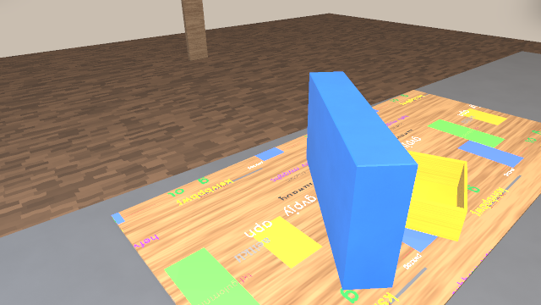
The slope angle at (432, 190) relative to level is 0°.
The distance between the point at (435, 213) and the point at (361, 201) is 12.3 cm.
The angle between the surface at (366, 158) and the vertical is 90°.
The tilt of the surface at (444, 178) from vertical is 0°.
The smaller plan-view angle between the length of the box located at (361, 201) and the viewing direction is 2°.
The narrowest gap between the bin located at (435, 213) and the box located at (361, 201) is 1.6 cm.
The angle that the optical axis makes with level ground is 29°.
